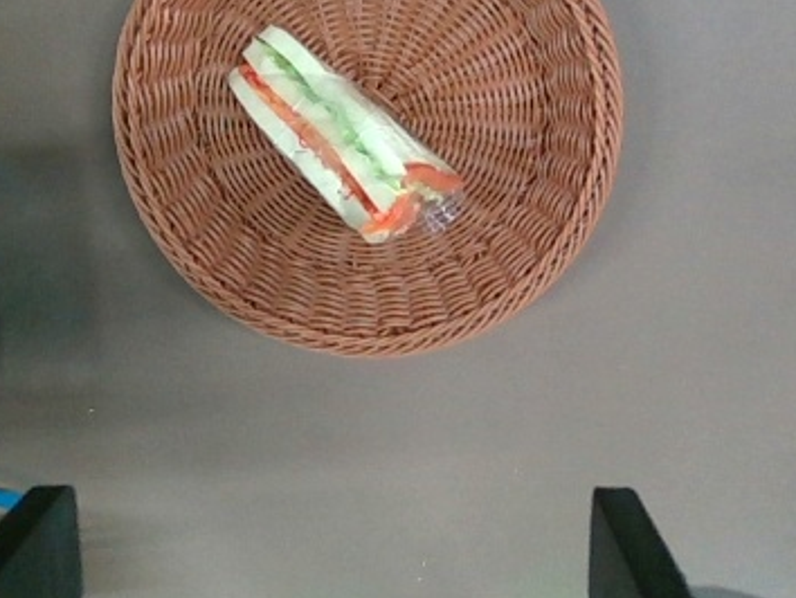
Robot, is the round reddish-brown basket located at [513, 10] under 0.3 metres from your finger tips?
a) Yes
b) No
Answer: b
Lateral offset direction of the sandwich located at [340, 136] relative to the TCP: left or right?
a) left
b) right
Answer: a
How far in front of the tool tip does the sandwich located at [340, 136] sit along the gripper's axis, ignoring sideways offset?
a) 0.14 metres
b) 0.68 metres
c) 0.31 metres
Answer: c
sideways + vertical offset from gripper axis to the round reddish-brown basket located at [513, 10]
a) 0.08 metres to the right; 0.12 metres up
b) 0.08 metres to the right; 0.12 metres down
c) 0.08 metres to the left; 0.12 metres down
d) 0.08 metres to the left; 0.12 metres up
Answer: a
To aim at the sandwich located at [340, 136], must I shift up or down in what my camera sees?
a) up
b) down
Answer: a
